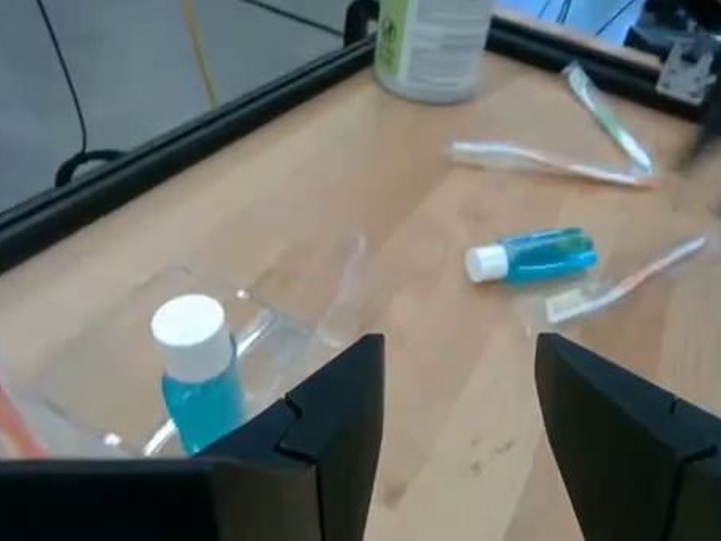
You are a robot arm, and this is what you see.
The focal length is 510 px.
Compared with the jaws, the small blue bottle located at x=198, y=372 is off to the left.
In my own camera frame, to point at the small blue bottle located at x=198, y=372 I have to go down.
Measured from the camera, the small blue bottle located at x=198, y=372 is 172 mm away.
